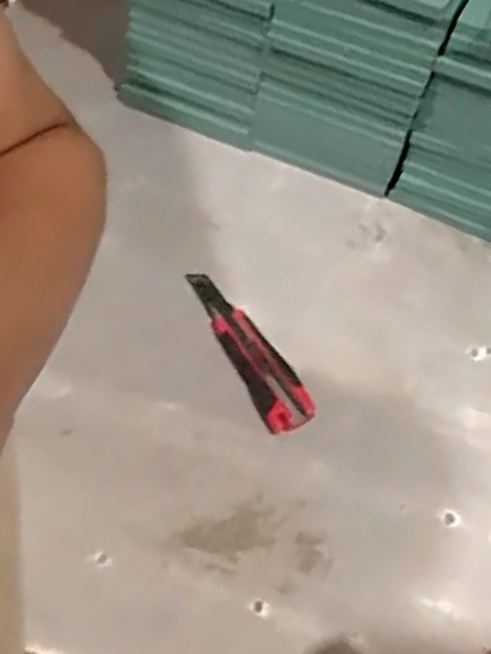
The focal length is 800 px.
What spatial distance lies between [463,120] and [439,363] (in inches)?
8.76

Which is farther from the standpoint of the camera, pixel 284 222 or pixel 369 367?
pixel 284 222

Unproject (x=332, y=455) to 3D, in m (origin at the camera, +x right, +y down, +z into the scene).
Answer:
(0.068, 0.100, 0.630)

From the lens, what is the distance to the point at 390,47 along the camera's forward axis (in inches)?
26.97

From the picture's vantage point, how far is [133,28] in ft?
2.687

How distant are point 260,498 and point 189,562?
0.230 feet

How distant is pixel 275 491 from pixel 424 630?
13.9 centimetres

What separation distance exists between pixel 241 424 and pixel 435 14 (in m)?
0.374

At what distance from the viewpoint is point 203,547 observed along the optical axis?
1.870 feet

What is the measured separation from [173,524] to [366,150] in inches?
16.21

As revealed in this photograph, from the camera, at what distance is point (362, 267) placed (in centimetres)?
74.7

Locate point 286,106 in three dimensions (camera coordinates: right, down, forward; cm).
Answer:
(4.1, -22.1, 79.0)

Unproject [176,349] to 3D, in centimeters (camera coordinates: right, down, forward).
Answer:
(-5.7, 1.8, 67.7)

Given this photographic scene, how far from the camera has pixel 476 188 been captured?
0.757 metres

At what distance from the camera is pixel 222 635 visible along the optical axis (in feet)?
1.757

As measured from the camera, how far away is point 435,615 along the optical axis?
55.4 cm

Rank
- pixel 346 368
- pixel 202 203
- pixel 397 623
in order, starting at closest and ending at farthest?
pixel 397 623, pixel 346 368, pixel 202 203

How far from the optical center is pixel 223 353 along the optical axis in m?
0.674

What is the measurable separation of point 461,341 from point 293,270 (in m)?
0.163

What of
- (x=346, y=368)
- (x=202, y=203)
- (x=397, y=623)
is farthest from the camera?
(x=202, y=203)

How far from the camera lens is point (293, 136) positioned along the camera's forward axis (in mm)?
811

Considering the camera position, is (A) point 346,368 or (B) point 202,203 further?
(B) point 202,203

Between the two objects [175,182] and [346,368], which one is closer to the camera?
[346,368]
